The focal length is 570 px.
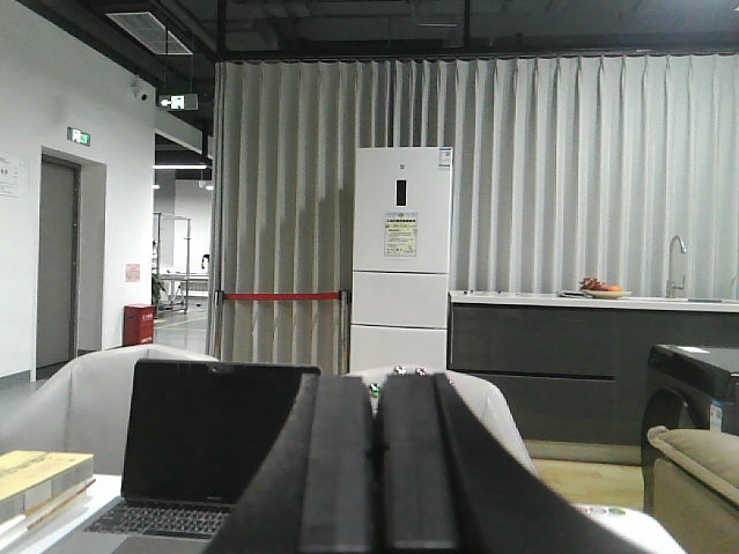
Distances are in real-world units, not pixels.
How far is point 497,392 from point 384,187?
242.8cm

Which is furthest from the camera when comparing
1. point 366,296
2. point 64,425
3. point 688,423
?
point 366,296

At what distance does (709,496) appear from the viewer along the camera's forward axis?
135.2 cm

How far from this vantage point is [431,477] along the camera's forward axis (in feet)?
0.29

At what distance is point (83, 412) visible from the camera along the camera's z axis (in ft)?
4.11

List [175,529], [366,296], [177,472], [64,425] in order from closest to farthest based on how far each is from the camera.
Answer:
[175,529] < [177,472] < [64,425] < [366,296]

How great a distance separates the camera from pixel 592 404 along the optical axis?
3.40 metres

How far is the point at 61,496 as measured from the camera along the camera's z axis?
0.82m

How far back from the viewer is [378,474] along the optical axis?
92 mm

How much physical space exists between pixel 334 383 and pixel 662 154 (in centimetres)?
431.3

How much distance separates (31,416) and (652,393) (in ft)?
6.52

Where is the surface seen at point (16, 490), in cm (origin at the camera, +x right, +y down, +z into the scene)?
(-45.1, 27.3, 73.6)

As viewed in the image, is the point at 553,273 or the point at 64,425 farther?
the point at 553,273

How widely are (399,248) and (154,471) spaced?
8.619 feet

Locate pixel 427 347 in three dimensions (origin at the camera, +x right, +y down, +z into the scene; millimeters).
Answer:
(345, 421, 3409)

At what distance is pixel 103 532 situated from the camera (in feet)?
2.48

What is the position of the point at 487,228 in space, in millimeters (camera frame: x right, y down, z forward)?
(843, -348, 4070)

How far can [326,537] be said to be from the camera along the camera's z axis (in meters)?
0.07

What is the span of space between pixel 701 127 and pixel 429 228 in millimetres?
2023

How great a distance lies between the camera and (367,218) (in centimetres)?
343.9

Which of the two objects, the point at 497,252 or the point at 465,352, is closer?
the point at 465,352

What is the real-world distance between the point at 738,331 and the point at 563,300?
966mm
